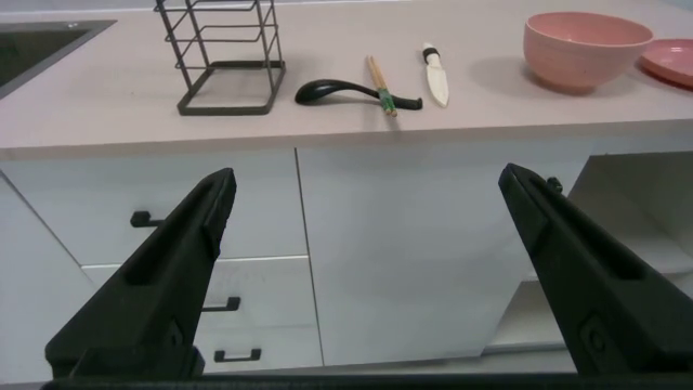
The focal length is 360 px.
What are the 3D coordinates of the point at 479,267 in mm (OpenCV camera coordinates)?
(232, 116, 610)

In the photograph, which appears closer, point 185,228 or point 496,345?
point 185,228

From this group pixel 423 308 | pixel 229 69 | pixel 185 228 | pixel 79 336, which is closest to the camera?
pixel 79 336

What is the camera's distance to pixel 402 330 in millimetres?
748

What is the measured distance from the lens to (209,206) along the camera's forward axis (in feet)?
0.35

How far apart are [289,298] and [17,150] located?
432 millimetres

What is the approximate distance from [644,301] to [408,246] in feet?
1.62

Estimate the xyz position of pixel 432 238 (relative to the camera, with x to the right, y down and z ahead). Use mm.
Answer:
(138, 61, 554)

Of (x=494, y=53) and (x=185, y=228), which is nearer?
(x=185, y=228)

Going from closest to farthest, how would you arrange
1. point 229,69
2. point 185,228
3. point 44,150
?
point 185,228 < point 44,150 < point 229,69

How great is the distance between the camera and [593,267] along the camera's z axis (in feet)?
0.27

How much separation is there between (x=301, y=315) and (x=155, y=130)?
16.86 inches

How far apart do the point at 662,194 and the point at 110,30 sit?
1.21 m

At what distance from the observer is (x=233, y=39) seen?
2.182ft

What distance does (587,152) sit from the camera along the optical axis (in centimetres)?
46.8

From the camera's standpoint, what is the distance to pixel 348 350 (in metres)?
0.80

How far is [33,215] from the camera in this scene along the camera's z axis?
49.7cm

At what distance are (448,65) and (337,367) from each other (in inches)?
30.01

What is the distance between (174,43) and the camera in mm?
434

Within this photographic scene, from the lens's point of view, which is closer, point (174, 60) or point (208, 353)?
point (174, 60)

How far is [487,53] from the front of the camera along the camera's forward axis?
0.59m

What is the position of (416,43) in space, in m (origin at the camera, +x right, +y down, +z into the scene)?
(0.130, -0.279, 0.636)

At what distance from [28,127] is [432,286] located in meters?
0.64
